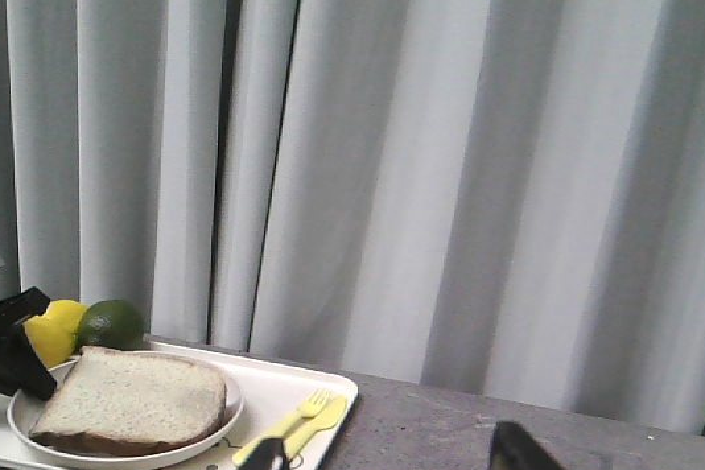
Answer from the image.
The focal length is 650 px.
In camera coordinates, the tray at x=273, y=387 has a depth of 28.2 in.
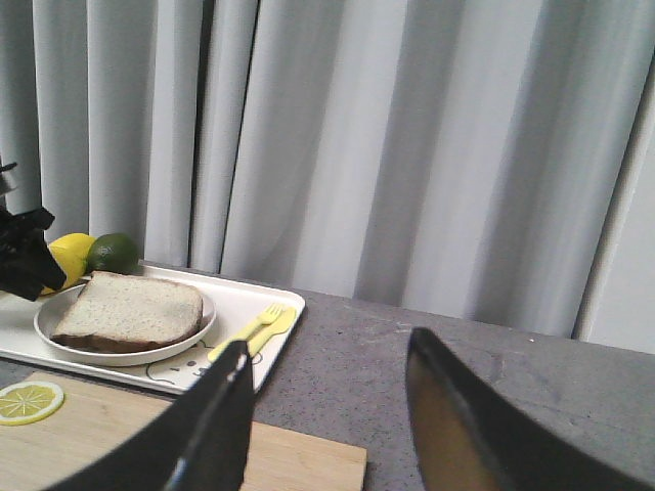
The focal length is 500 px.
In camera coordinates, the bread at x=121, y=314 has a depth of 21.7 in.
